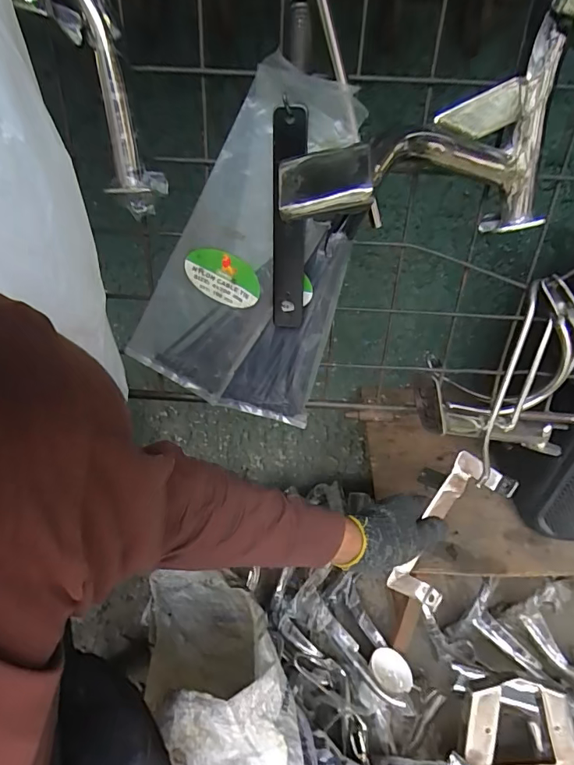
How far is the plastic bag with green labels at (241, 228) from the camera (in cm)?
37.6
